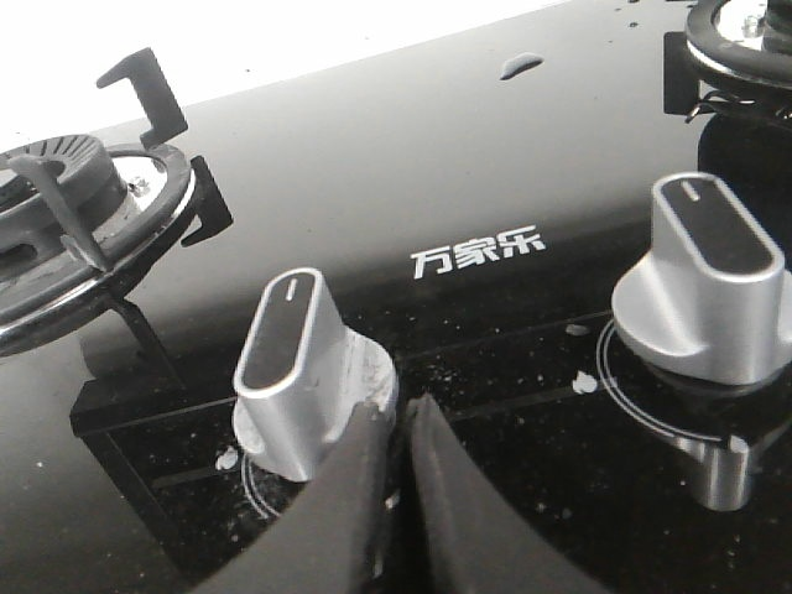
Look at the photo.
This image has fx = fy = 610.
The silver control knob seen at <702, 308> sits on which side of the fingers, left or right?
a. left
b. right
b
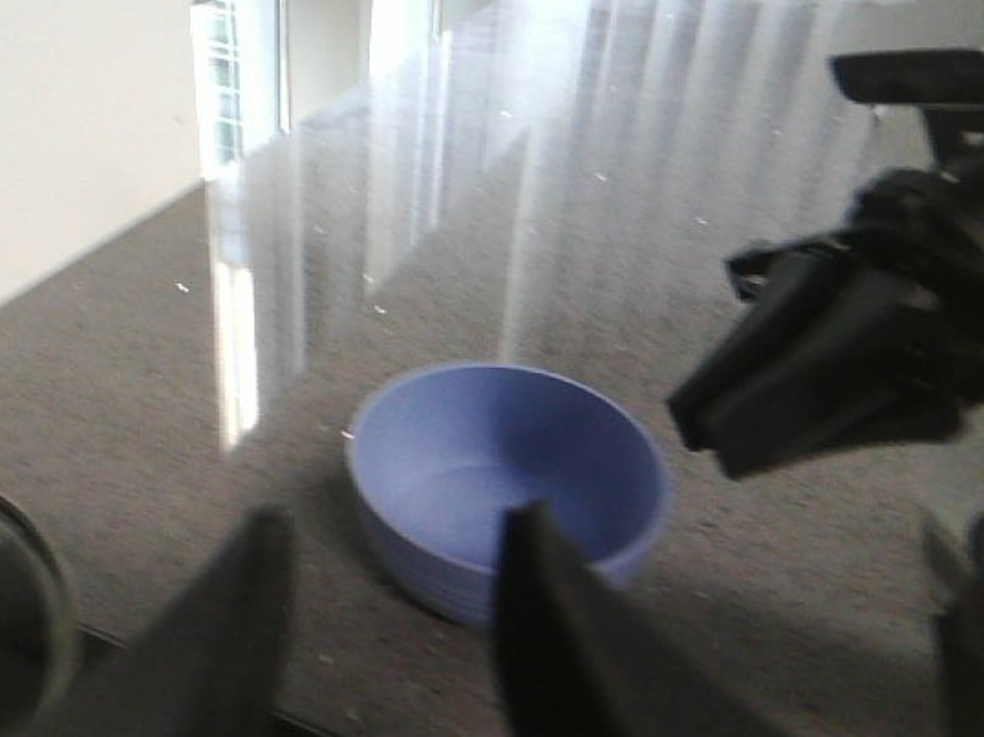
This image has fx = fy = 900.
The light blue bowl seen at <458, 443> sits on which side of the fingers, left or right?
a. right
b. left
a
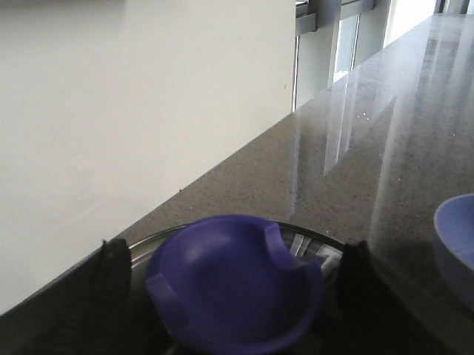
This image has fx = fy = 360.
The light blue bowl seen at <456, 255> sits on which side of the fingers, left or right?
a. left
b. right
b
